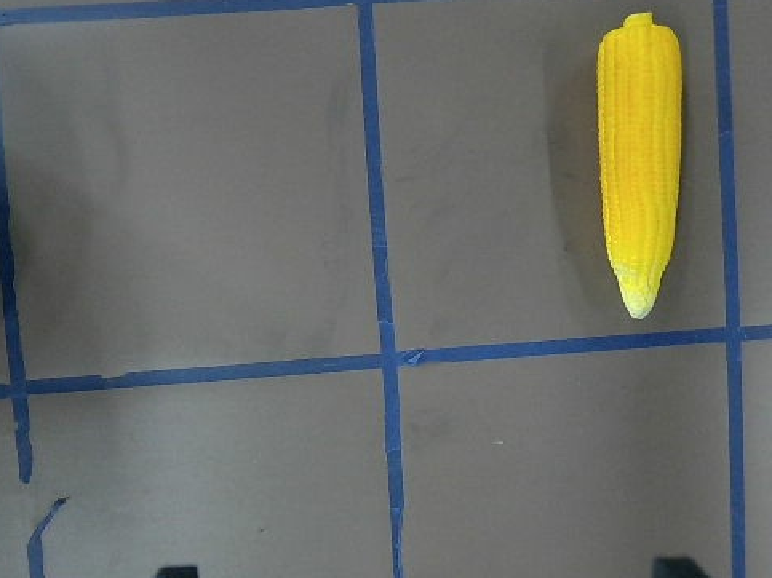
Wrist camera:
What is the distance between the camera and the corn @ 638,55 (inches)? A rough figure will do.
approximately 17 in
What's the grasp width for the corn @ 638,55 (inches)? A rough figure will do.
approximately 2 in
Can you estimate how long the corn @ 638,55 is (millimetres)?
approximately 188 mm
